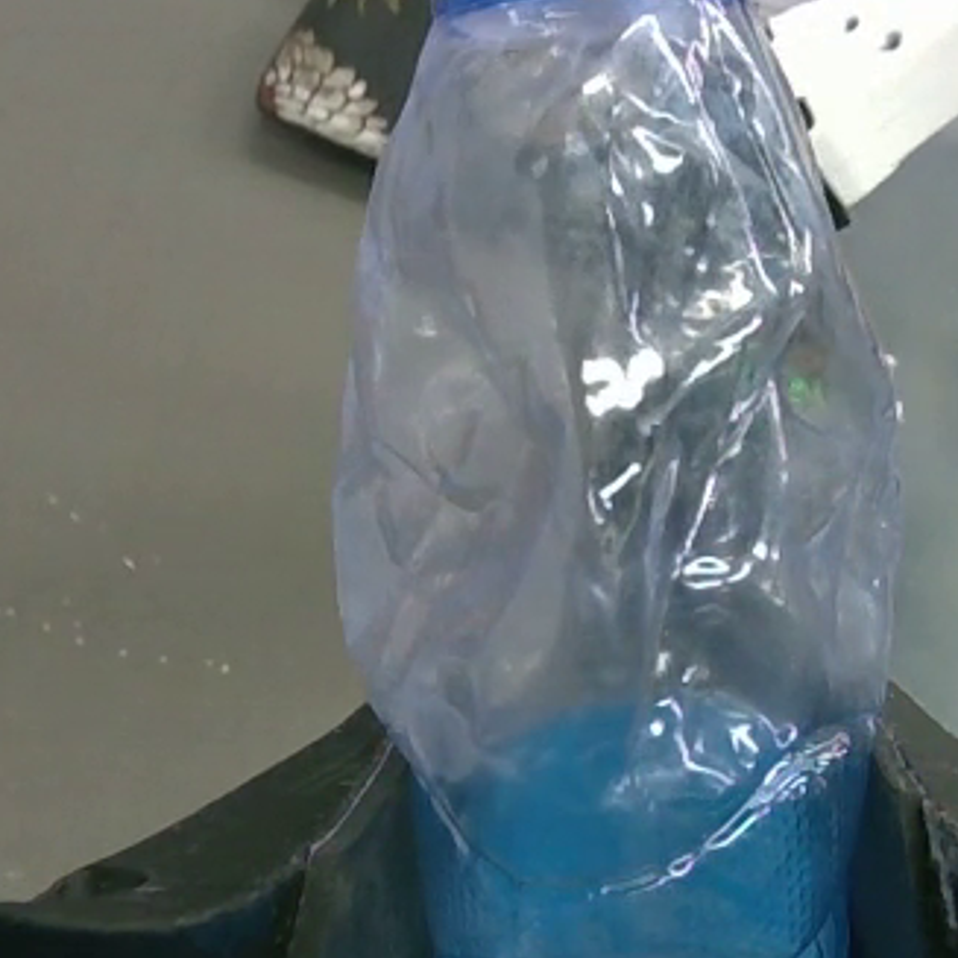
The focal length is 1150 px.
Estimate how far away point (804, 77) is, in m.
0.422
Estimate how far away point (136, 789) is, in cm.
39.2
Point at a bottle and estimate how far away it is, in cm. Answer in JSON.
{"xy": [613, 511], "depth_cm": 8.7}
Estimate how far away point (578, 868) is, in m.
0.091
